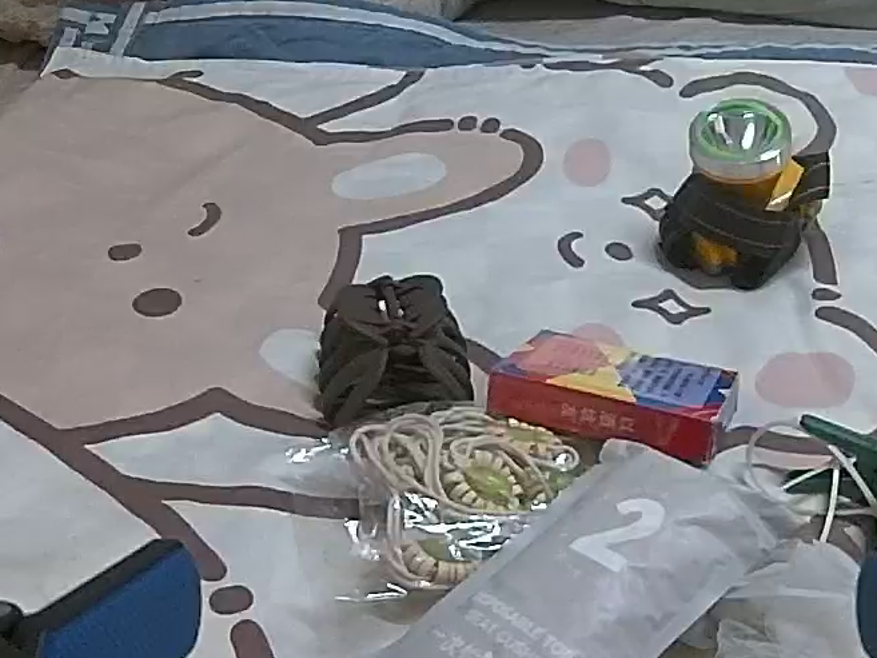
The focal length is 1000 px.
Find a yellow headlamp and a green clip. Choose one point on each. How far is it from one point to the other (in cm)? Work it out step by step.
Yellow headlamp: at (746, 199), depth ≈ 47.8 cm
Green clip: at (864, 458), depth ≈ 35.5 cm
Gap in the image plane ≈ 11.2 cm
Depth gap = 47.8 − 35.5 = 12.3 cm
Total distance = √(gap in the image plane² + depth gap²) = √(11.2² + 12.3²) = 16.6 cm
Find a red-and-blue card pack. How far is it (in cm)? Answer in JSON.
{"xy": [613, 393], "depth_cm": 37.5}
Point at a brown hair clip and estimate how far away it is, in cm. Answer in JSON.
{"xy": [393, 366], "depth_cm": 39.0}
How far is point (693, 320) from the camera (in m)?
0.46
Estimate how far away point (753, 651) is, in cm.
27.8
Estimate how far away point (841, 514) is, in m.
0.35
